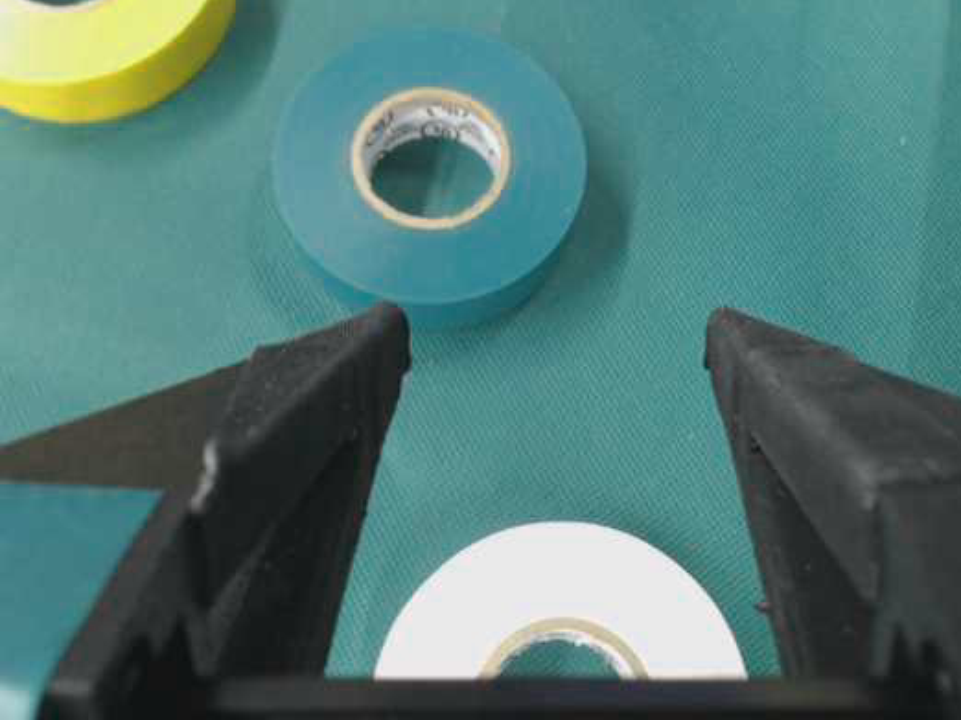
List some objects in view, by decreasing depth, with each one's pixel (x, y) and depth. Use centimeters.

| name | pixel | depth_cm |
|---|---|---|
| blue tape roll | [387, 91] | 28.0 |
| white tape roll | [608, 592] | 24.1 |

